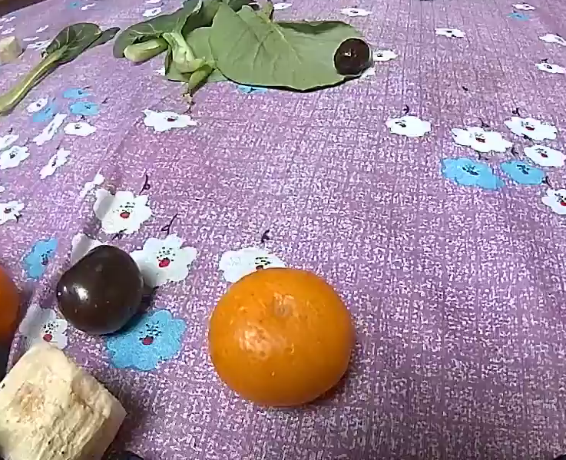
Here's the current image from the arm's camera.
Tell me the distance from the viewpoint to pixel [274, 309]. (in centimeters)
10.8 centimeters
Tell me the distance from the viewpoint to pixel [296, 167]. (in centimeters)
19.6 centimeters
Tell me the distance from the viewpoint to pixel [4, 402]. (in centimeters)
9.1 centimeters
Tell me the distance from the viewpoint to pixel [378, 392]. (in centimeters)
11.9 centimeters
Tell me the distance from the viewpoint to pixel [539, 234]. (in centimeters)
15.7 centimeters
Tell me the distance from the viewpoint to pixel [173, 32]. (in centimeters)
31.9 centimeters
